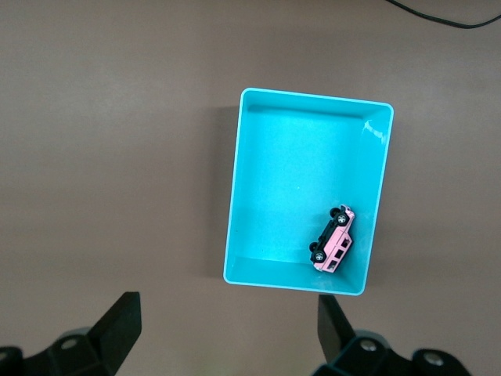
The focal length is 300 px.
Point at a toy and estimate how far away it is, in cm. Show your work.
Location: (334, 242)
Opposite edges: (316, 268), (351, 211)
Span in pixels = sqrt((351 - 316)**2 + (268 - 211)**2) = 67 px
Physical span ~ 12.5 cm
Distance = focal length * physical span / span in pixels = 300 * 12.5 / 67 = 56.0 cm
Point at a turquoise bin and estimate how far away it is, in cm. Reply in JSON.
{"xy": [311, 152], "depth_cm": 58.1}
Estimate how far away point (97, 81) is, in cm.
56.2
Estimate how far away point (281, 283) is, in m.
0.516
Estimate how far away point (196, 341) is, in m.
0.639
